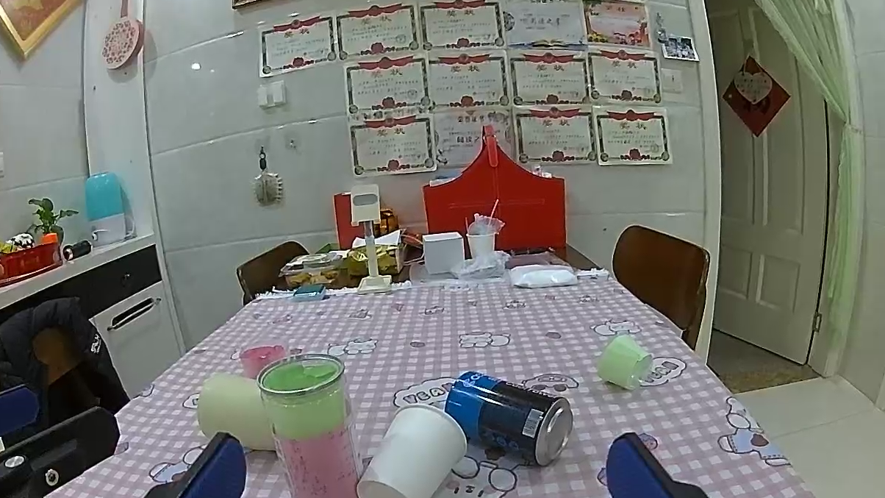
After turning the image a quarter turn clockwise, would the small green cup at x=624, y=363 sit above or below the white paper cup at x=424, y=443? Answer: Below
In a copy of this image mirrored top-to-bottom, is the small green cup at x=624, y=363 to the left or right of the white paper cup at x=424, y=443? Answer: Right
